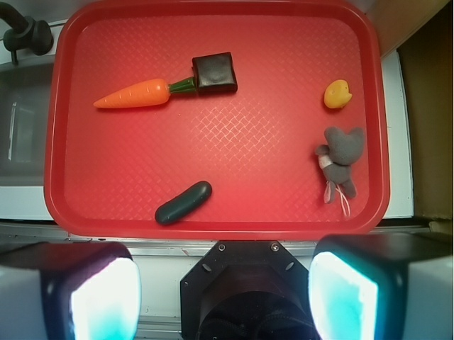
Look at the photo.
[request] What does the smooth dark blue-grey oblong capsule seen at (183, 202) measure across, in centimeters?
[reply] 2.4 centimeters
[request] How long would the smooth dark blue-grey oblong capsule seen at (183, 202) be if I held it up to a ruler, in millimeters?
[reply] 77 millimeters
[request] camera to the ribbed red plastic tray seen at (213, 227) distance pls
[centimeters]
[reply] 28.3 centimeters
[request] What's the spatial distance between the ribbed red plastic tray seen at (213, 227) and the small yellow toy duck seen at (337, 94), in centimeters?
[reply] 22.0 centimeters
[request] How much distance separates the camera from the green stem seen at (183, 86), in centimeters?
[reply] 29.2 centimeters
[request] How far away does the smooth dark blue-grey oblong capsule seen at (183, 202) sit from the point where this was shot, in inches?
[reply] 10.9 inches
